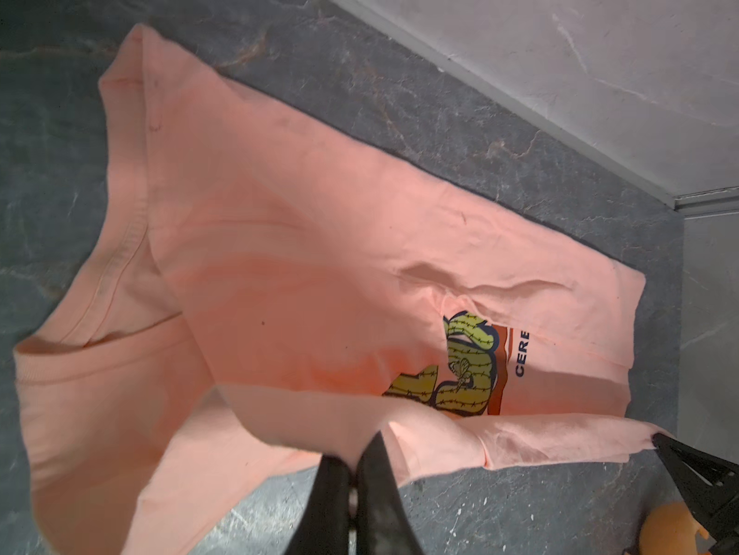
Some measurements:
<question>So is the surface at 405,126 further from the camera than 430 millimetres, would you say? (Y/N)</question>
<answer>N</answer>
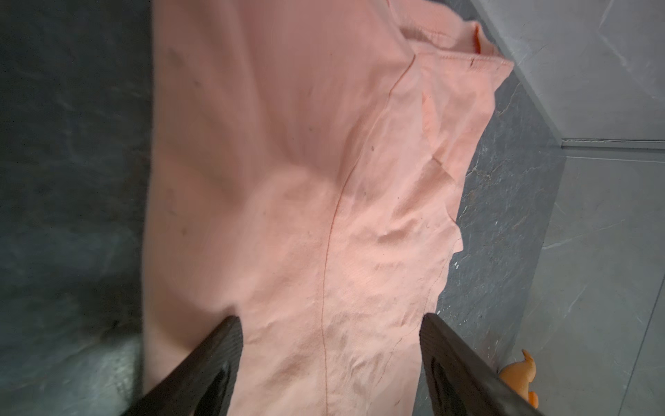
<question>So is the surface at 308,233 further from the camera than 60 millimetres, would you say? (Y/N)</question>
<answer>Y</answer>
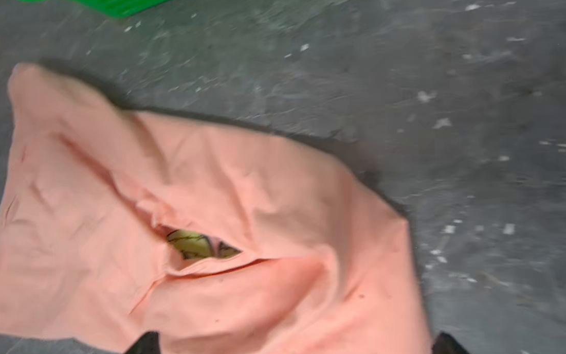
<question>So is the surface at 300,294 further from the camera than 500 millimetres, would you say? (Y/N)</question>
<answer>N</answer>
